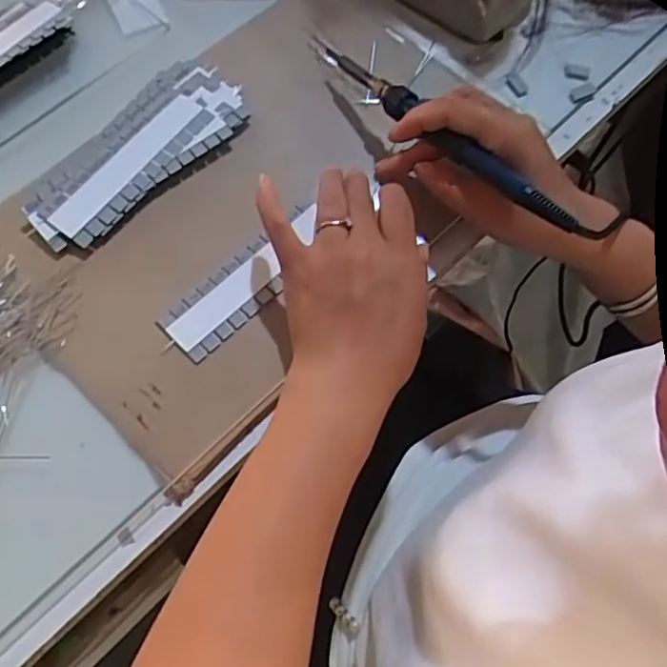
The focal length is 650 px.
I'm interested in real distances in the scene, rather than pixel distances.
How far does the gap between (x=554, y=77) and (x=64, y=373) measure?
40.0 centimetres

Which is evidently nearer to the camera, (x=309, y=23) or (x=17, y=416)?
(x=17, y=416)

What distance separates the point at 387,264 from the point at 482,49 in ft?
0.779

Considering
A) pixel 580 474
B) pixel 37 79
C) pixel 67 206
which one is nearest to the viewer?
pixel 580 474

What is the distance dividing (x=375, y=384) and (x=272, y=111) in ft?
0.749

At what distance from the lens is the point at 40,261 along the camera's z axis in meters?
0.405

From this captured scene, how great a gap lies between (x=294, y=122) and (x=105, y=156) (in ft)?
0.441

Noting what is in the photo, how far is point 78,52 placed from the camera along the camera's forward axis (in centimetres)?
46.3

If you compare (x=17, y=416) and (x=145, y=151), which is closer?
(x=17, y=416)

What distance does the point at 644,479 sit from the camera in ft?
0.839

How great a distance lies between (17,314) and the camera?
15.38 inches

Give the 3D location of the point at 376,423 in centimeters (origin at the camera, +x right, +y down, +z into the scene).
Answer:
(2.3, 4.8, 34.2)

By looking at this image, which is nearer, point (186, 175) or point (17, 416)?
point (17, 416)

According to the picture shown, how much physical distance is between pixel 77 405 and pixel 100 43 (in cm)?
26.9

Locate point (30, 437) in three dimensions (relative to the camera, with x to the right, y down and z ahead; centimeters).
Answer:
(-17.3, 6.0, 36.9)

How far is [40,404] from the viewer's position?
376 mm

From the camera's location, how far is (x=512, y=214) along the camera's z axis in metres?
0.376

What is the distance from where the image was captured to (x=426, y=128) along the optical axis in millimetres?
382

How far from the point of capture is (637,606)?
0.202 metres

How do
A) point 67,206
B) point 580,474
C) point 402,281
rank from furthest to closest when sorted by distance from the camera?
point 67,206 > point 402,281 > point 580,474

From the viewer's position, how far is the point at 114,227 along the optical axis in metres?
0.413

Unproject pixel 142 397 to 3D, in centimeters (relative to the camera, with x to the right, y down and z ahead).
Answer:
(-11.1, 3.7, 37.5)
